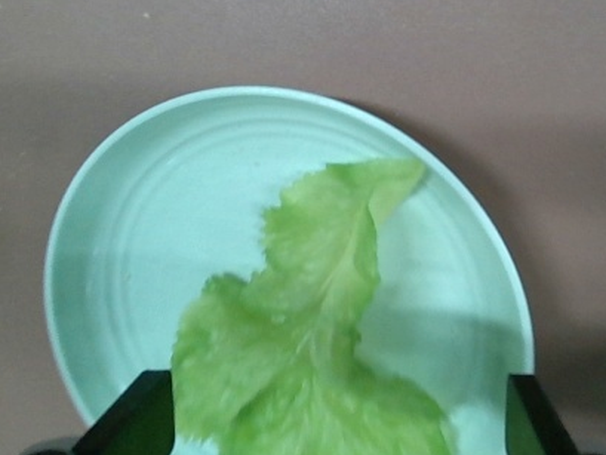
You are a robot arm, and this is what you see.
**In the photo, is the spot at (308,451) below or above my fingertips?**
below

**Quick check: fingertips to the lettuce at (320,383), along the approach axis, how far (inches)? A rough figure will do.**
3

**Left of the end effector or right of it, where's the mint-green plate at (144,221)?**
left

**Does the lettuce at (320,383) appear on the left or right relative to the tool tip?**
left

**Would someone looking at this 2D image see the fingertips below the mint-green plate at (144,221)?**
yes

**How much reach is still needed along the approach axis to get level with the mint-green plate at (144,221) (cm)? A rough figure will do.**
8

